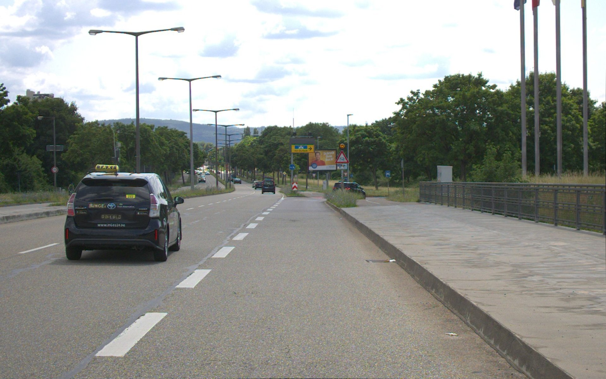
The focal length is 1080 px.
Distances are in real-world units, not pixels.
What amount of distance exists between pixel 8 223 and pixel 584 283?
66.8 feet

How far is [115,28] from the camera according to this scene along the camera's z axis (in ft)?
209

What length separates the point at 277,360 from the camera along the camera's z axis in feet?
28.5

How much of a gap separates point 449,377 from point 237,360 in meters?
1.71

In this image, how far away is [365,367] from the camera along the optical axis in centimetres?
850

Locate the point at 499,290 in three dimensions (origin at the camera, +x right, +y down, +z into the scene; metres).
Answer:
(2.23, 1.17, 12.10)

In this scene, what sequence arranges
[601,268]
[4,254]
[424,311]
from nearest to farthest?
[424,311], [601,268], [4,254]

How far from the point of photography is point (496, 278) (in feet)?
44.3

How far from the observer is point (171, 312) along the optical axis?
11.6m

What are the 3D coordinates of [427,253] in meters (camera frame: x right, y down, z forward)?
(2.10, 1.11, 17.96)

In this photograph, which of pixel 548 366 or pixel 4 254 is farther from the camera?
pixel 4 254

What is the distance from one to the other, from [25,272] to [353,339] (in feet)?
24.5

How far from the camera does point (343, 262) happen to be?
1862 cm

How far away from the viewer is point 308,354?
9000 millimetres

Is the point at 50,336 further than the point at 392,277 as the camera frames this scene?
No

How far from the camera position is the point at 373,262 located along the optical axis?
18598mm

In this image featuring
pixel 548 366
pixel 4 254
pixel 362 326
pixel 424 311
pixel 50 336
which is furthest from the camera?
pixel 4 254

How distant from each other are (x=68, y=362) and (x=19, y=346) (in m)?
0.89

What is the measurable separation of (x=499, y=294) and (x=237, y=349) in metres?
3.67

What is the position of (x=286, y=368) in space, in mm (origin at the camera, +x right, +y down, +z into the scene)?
(-115, 1395, 8322)

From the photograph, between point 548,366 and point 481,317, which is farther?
point 481,317

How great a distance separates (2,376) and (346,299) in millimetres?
5805

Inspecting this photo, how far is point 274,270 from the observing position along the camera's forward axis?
55.2ft
